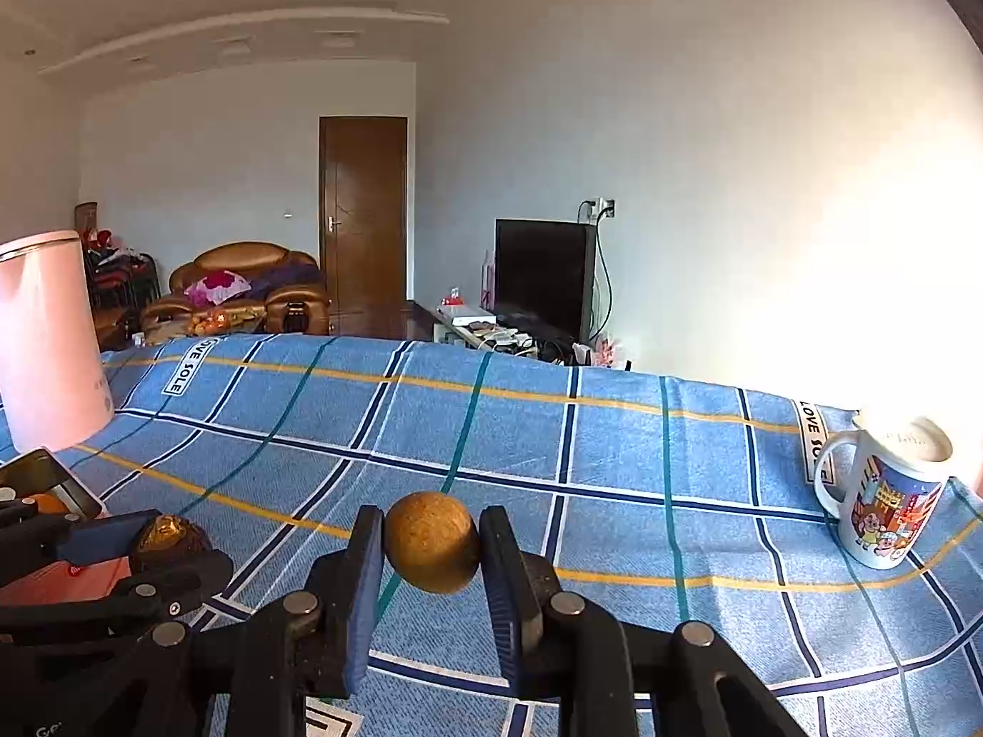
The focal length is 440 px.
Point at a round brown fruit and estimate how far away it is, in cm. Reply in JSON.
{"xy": [428, 530], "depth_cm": 10.8}
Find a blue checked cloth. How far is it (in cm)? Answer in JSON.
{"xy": [666, 498], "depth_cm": 27.1}
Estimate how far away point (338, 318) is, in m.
4.175
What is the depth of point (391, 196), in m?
4.047
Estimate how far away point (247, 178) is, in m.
3.517
